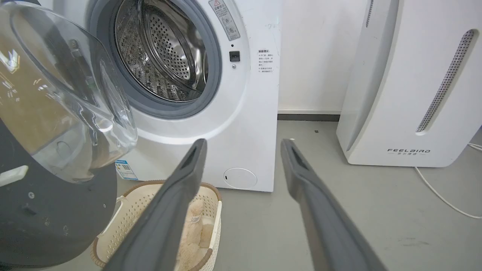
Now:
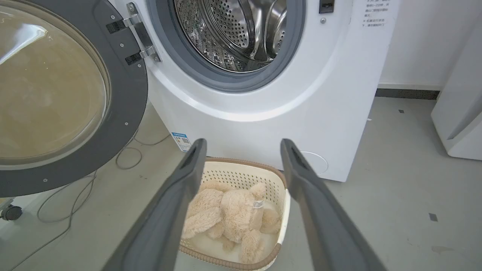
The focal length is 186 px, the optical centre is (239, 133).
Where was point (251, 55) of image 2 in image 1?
[193, 85]
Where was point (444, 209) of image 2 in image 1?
[347, 206]
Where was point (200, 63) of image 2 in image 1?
[140, 93]
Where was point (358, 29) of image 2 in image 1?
[256, 74]
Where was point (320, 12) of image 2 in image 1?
[231, 60]
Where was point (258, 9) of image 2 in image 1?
[196, 49]
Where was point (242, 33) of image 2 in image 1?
[184, 67]
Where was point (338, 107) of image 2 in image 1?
[254, 129]
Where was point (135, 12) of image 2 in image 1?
[76, 47]
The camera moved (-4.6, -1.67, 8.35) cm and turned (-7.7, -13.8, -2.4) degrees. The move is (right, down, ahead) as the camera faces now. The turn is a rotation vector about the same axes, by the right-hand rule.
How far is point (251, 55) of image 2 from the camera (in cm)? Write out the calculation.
Match in image 1: (193, 85)
Lens distortion: small
With the camera's turn undone = (193, 85) rotated by (7.7, 13.8, 2.4) degrees = (240, 58)
Disparity in x = 240 - 251 = -11 px
Pixels from centre = 240 - 239 = 1 px
Depth = (focal length * move right - pixels from centre * move ahead) / disparity = (186 * (-4.6) - 1 * 8.35) / (-11) = (-855.6 - 8.35) / (-11) = -863.95 / (-11) = 78.5 cm
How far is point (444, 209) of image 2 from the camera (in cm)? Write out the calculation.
Match in image 1: (347, 206)
Lens distortion: too large to triangulate
Depth ≈ 46.0 cm
